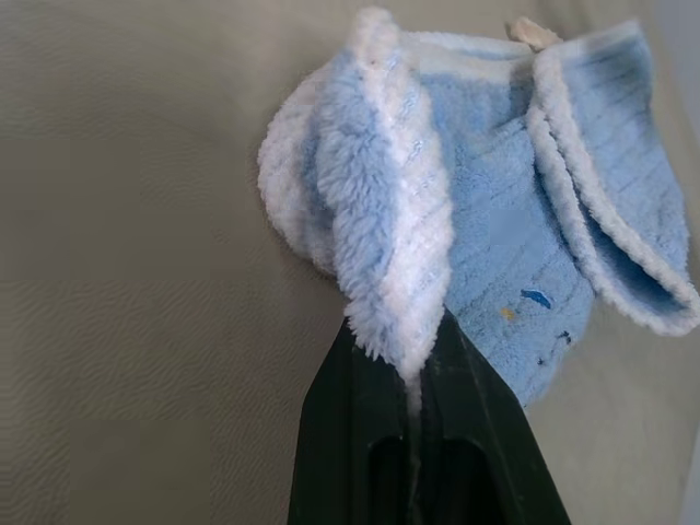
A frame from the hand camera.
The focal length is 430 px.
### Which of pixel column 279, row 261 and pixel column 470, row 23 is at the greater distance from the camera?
I think pixel column 470, row 23.

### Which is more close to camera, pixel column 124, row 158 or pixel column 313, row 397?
Pixel column 313, row 397.

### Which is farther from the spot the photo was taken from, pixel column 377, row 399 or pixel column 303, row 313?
Pixel column 303, row 313 is deeper.

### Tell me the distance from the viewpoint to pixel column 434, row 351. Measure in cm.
6.8cm or so.

